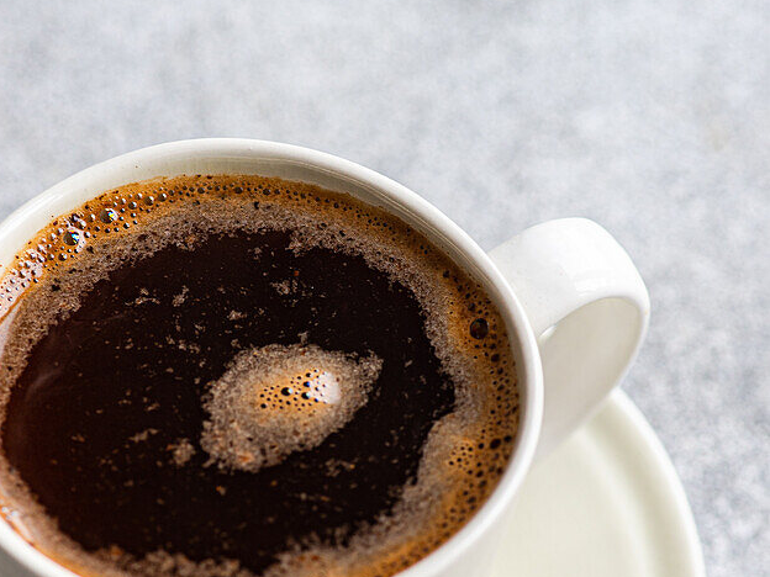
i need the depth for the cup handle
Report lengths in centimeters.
29.2 cm
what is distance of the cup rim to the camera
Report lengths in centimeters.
28.5 cm
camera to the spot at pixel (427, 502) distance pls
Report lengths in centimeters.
26.2 cm
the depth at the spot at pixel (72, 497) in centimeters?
25.9 cm
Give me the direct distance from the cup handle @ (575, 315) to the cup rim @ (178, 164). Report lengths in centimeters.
6.2 cm
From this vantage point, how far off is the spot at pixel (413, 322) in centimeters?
28.2 cm
